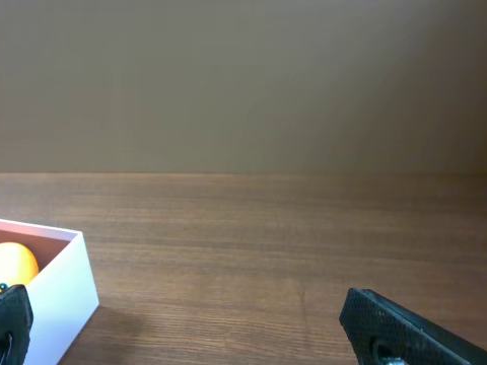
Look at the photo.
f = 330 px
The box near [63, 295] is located 22.8 centimetres from the end effector's fingertips.
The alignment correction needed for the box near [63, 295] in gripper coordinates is 11.6 centimetres left and 13.5 centimetres down.
